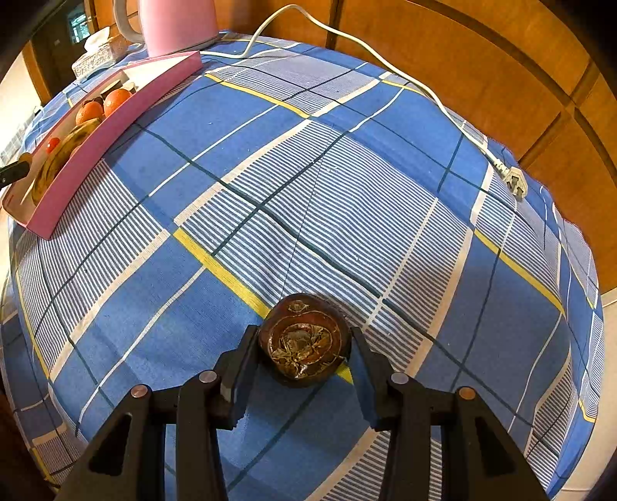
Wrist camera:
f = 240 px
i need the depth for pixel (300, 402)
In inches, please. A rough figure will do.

That's 4 in.

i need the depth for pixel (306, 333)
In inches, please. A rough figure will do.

That's 4 in.

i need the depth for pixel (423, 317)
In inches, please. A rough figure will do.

That's 5 in.

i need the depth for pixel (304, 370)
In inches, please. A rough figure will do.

That's 4 in.

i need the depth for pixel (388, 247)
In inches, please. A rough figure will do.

That's 6 in.

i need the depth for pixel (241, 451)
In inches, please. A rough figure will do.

That's 4 in.

